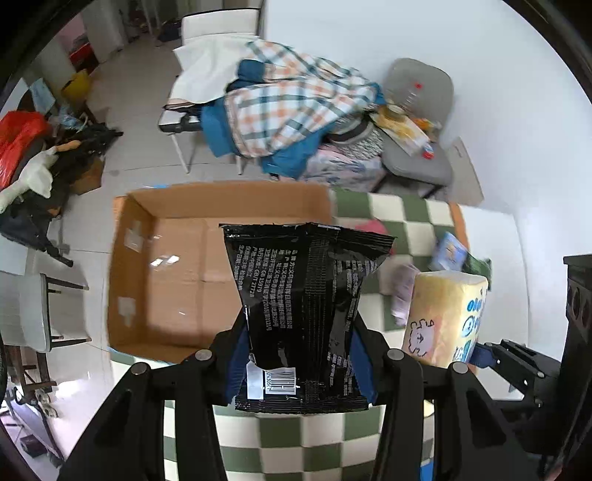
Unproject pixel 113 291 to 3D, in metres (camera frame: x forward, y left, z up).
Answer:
(0.254, 0.279, -0.060)

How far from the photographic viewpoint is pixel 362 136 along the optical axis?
0.831 meters

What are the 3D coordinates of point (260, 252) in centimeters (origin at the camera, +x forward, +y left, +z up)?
(10.3, 1.7, 0.0)

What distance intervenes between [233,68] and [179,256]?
81.4 cm

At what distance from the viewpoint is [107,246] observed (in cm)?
100.9

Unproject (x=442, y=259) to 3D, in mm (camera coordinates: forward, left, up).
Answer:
(400, -297, -16)

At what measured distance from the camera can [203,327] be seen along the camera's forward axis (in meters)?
0.340

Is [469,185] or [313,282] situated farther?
[469,185]

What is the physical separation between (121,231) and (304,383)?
34.5cm

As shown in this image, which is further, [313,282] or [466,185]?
[466,185]

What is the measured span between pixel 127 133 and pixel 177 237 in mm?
1681

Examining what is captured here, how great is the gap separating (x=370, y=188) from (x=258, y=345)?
1.140 meters

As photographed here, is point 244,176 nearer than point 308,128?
No

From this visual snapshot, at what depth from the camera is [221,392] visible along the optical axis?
0.062 meters

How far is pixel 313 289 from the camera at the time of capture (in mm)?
97

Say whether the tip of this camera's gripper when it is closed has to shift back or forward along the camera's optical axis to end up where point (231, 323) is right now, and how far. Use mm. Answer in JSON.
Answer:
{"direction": "forward", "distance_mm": 218}

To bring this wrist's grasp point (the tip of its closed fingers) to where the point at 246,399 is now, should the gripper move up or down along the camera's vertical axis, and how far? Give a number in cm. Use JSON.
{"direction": "down", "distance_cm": 5.7}

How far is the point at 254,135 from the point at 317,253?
0.838 m

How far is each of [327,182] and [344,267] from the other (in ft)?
3.380

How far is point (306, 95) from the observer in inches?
27.89

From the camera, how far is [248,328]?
0.102m

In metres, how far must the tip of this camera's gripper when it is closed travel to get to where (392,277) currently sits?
0.333

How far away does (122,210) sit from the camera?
27.5 centimetres

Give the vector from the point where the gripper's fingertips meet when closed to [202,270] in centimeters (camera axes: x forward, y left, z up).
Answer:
(23.5, 16.4, 0.3)

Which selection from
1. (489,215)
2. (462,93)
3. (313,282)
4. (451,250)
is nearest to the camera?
(313,282)

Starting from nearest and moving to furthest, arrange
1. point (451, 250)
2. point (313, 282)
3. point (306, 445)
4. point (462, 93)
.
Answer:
point (313, 282) → point (306, 445) → point (451, 250) → point (462, 93)

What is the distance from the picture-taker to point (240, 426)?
307mm
